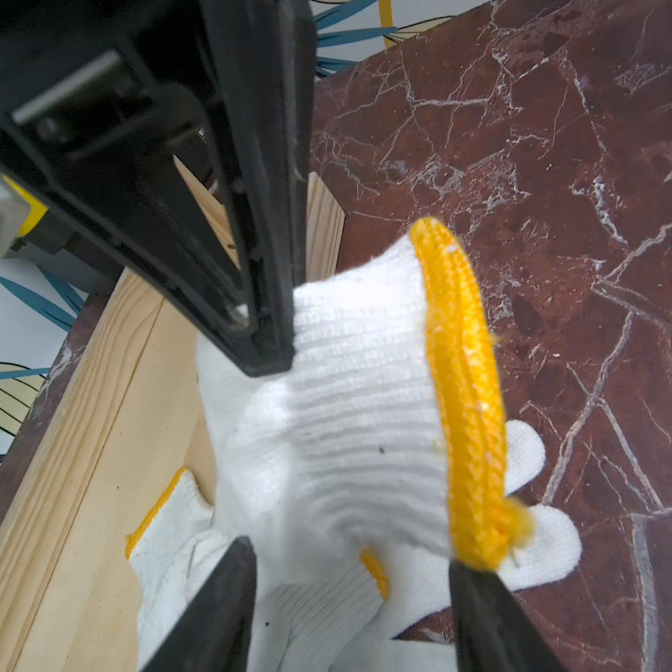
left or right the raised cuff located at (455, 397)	right
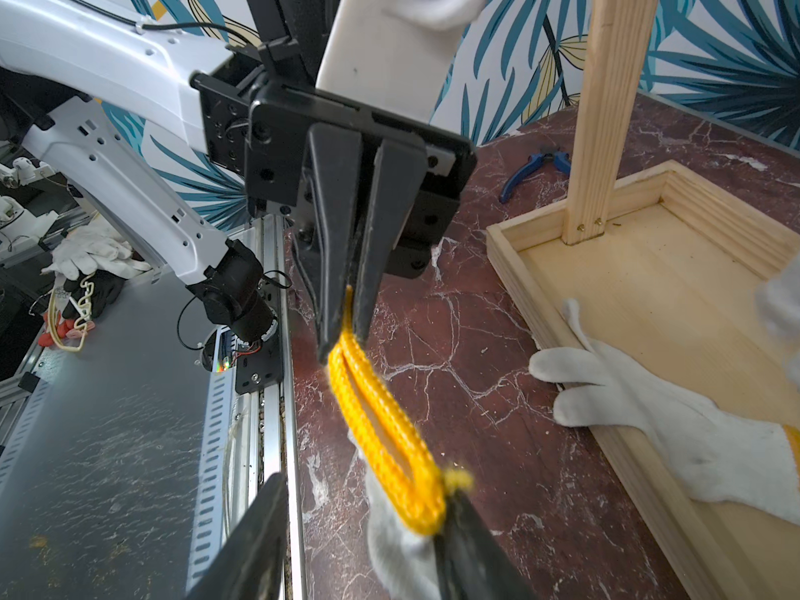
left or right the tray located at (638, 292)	right
